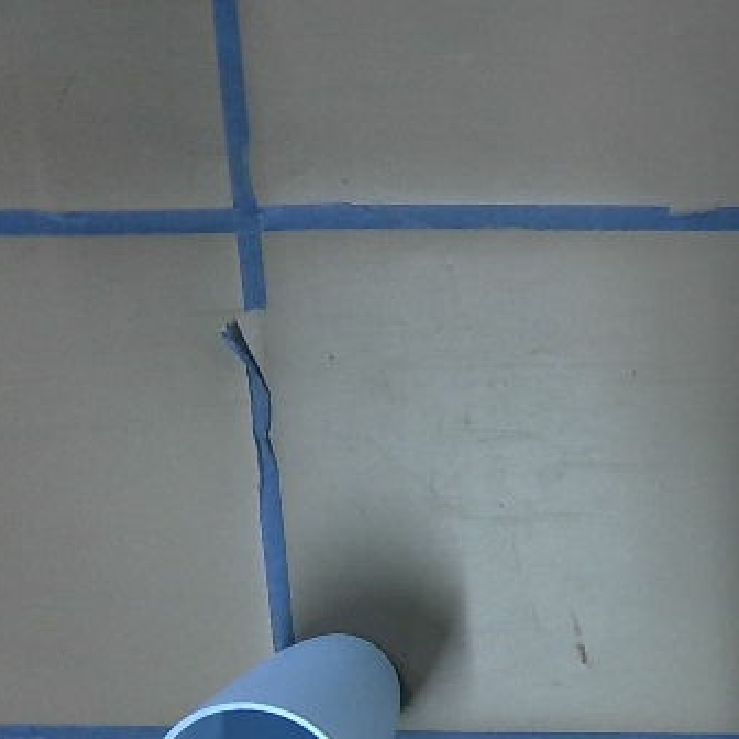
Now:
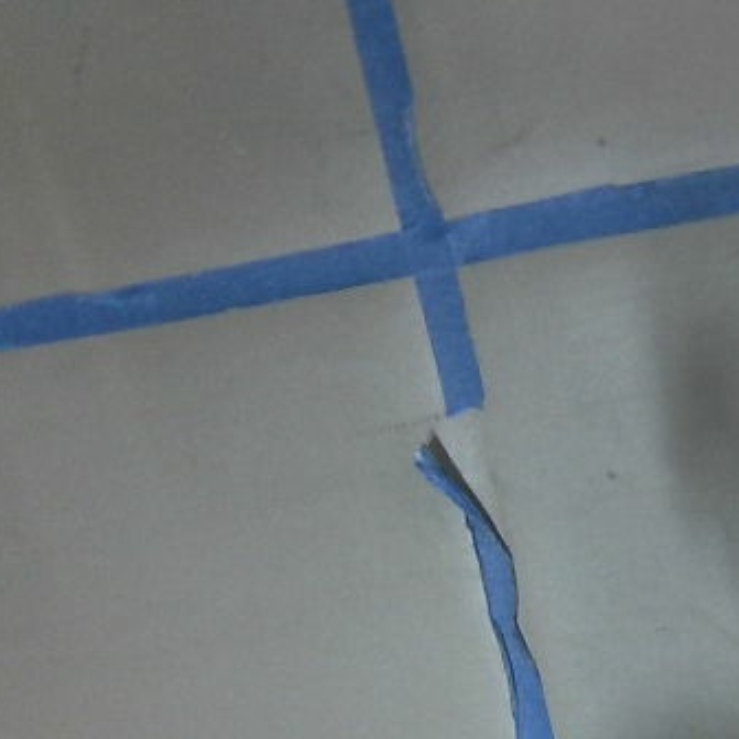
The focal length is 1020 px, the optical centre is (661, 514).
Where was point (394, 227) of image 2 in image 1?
[229, 205]
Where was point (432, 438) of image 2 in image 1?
[233, 322]
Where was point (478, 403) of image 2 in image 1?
[262, 306]
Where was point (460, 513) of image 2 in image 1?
[243, 366]
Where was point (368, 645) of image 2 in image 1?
[178, 438]
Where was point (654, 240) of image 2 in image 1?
[367, 235]
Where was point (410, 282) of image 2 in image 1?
[233, 235]
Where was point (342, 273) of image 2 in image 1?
[196, 224]
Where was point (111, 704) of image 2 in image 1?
[7, 459]
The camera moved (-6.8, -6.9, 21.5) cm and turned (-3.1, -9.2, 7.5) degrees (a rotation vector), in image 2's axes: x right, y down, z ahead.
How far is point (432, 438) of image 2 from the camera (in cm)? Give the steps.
In image 1: (233, 322)
Lens distortion: small
Corrected for the turn = (233, 322) rotated by (3.1, 9.2, -7.5) degrees = (388, 321)
Disparity in y = 321 - 438 = -117 px
Pixels from centre = 321 - 514 = -193 px
Depth = (focal length × move down - pixels from centre × move ahead) / disparity = (1020 × (-6.9) - (-193) × 21.5) / (-117) = (-7038 - (-4149.5)) / (-117) = -2888.5 / (-117) = 24.7 cm
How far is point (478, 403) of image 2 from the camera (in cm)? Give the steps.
In image 1: (262, 306)
Lens distortion: small
Corrected for the turn = (262, 306) rotated by (3.1, 9.2, -7.5) degrees = (412, 301)
Disparity in y = 301 - 403 = -102 px
Pixels from centre = 301 - 514 = -213 px
Depth = (focal length × move down - pixels from centre × move ahead) / disparity = (1020 × (-6.9) - (-213) × 21.5) / (-102) = (-7038 - (-4579.5)) / (-102) = -2458.5 / (-102) = 24.1 cm
